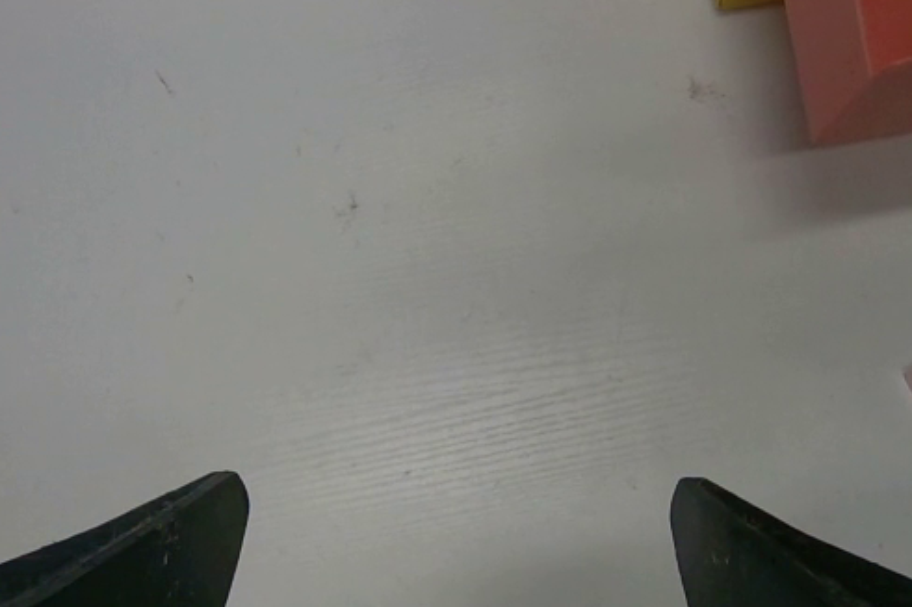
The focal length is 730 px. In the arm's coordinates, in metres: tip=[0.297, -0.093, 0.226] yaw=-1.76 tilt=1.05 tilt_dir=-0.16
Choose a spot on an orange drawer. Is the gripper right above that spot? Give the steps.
Orange drawer: at (883, 62)
Spot straight below the gripper: (497, 514)
Offset right in the image ≈ 0.133 m
Offset up in the image ≈ 0.146 m
Image right, in the arm's axes = (cos(yaw), sin(yaw)) = (cos(-1.76), sin(-1.76)) = (-0.188, -0.982)
Image up, in the arm's axes = (-sin(yaw), cos(yaw)) = (0.982, -0.188)
Move = offset right * image right + offset up * image up = 0.133 * (-0.188, -0.982) + 0.146 * (0.982, -0.188) = (0.118, -0.158) m
New position = tip + move = (0.297, -0.093) + (0.118, -0.158) = (0.415, -0.251) m
Length of the move = sqrt(0.118^2 + (-0.158)^2) = 0.197 m
Lined up (within 0.02 m)? 0.197 >= 0.02, so no
